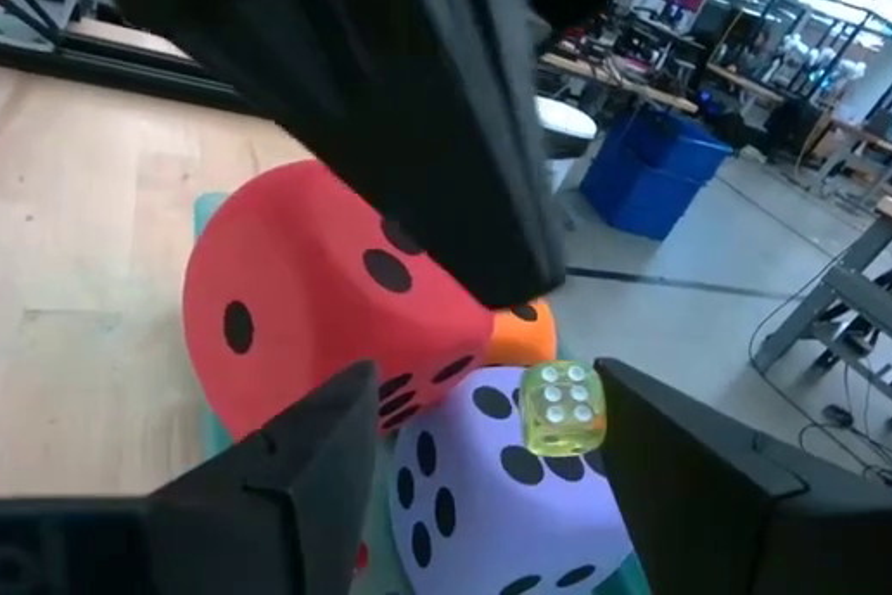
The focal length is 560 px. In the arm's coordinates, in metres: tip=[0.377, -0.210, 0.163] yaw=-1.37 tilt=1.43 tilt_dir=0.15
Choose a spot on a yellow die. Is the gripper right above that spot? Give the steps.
Yellow die: pixel (564, 407)
Spot straight below the gripper: (485, 385)
Gap right in the picture ≈ 0.014 m
Gap up in the picture ≈ -0.004 m
Picture right, in the arm's axes = (cos(yaw), sin(yaw)) = (cos(-1.37), sin(-1.37)) = (0.199, -0.980)
Picture up, in the arm's axes = (-sin(yaw), cos(yaw)) = (0.980, 0.199)
Move = gap right × picture right + gap up × picture up = 0.014 × (0.199, -0.980) + (-0.004) × (0.980, 0.199) = (-0.001, -0.015) m
Goal = tip + move = (0.377, -0.210) + (-0.001, -0.015) = (0.376, -0.225) m
Length of the move = √((-0.001)² + (-0.015)²) = 0.015 m
Lined up (within 0.02 m)? 0.015 < 0.02, so yes
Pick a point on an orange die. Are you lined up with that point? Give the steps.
Orange die: pixel (522, 334)
Spot straight below the gripper: (485, 385)
Gap right in the picture ≈ 0.061 m
Gap up in the picture ≈ 0.145 m
Picture right, in the arm's axes = (cos(yaw), sin(yaw)) = (cos(-1.37), sin(-1.37)) = (0.199, -0.980)
Picture up, in the arm's axes = (-sin(yaw), cos(yaw)) = (0.980, 0.199)
Move = gap right × picture right + gap up × picture up = 0.061 × (0.199, -0.980) + 0.145 × (0.980, 0.199) = (0.154, -0.031) m
Goal = tip + move = (0.377, -0.210) + (0.154, -0.031) = (0.531, -0.241) m
Length of the move = √(0.154² + (-0.031)²) = 0.157 m
Lined up (within 0.02 m)? 0.157 ≥ 0.02, so no
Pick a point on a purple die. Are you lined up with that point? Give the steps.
Purple die: pixel (471, 481)
Spot straight below the gripper: (485, 385)
Gap right in the picture ≈ 0.035 m (measured parallel to the ground, though from here the point appears left of the landing spot)
Gap up in the picture ≈ 0.056 m (measured parallel to the ground, though from here the point appears below the landing spot)
Picture right, in the arm's axes = (cos(yaw), sin(yaw)) = (cos(-1.37), sin(-1.37)) = (0.199, -0.980)
Picture up, in the arm's axes = (-sin(yaw), cos(yaw)) = (0.980, 0.199)
Move = gap right × picture right + gap up × picture up = 0.035 × (0.199, -0.980) + 0.056 × (0.980, 0.199) = (0.062, -0.023) m
Goal = tip + move = (0.377, -0.210) + (0.062, -0.023) = (0.439, -0.233) m
Length of the move = √(0.062² + (-0.023)²) = 0.066 m
Lined up (within 0.02 m)? 0.066 ≥ 0.02, so no
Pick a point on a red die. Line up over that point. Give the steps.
Red die: pixel (315, 320)
Spot straight below the gripper: (485, 385)
Gap right in the picture ≈ -0.035 m
Gap up in the picture ≈ 0.046 m
Picture right, in the arm's axes = (cos(yaw), sin(yaw)) = (cos(-1.37), sin(-1.37)) = (0.199, -0.980)
Picture up, in the arm's axes = (-sin(yaw), cos(yaw)) = (0.980, 0.199)
Move = gap right × picture right + gap up × picture up = -0.035 × (0.199, -0.980) + 0.046 × (0.980, 0.199) = (0.038, 0.043) m
Goal = tip + move = (0.377, -0.210) + (0.038, 0.043) = (0.415, -0.167) m
Length of the move = √(0.038² + 0.043²) = 0.057 m
Lined up to begin with (within 0.02 m)? 0.057 ≥ 0.02, so no
